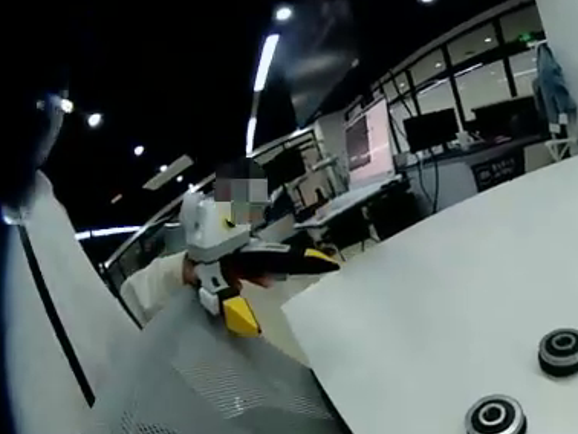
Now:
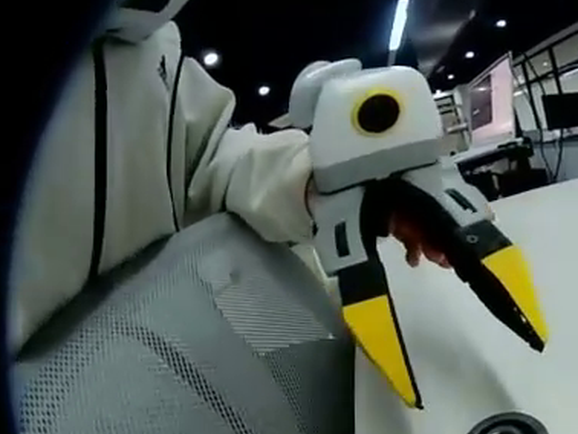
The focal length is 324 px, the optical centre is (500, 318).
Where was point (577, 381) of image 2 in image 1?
[515, 368]
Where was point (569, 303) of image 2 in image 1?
[487, 317]
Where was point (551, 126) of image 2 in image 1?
[413, 148]
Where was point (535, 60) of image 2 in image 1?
[393, 82]
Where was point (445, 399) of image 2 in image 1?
[427, 407]
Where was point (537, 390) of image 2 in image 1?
[490, 381]
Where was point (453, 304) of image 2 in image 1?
[395, 339]
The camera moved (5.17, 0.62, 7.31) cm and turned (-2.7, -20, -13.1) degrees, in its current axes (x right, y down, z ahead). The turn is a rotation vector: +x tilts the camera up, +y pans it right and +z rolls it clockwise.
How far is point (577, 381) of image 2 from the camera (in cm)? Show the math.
Match in image 1: (515, 368)
Lens distortion: small
Corrected for the turn = (515, 368) rotated by (2.7, 20, 13.1) degrees = (622, 371)
Disparity in x = 622 - 577 = 45 px
Pixels from centre = 622 - 500 = 122 px
Depth = (focal length * move right - pixels from centre * move ahead) / disparity = (324 * 5.17 - 122 * 7.31) / 45 = (1675.08 - 891.82) / 45 = 783.26 / 45 = 17.4 cm
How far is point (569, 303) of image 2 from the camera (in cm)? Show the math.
Match in image 1: (487, 317)
Lens distortion: small
Corrected for the turn = (487, 317) rotated by (2.7, 20, 13.1) degrees = (605, 312)
Disparity in x = 605 - 569 = 36 px
Pixels from centre = 605 - 500 = 105 px
Depth = (focal length * move right - pixels from centre * move ahead) / disparity = (324 * 5.17 - 105 * 7.31) / 36 = (1675.08 - 767.55) / 36 = 907.53 / 36 = 25.2 cm
